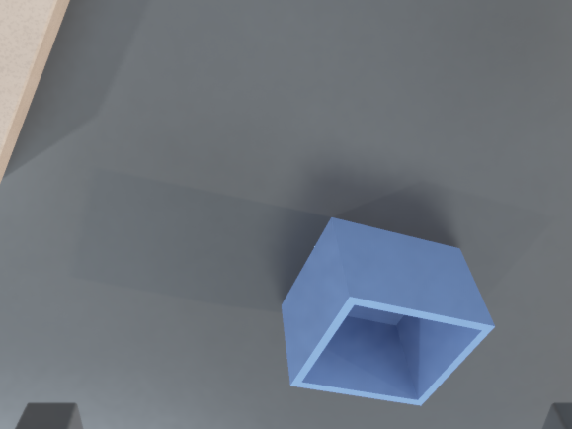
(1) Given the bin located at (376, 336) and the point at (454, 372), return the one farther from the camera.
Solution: the point at (454, 372)
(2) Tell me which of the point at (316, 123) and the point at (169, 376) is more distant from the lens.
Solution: the point at (169, 376)
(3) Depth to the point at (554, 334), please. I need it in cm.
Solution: 45 centimetres
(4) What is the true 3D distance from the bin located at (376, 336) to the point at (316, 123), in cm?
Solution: 17 centimetres
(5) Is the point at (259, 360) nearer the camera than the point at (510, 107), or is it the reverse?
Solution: the point at (510, 107)
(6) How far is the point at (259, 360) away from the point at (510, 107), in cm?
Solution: 25 centimetres
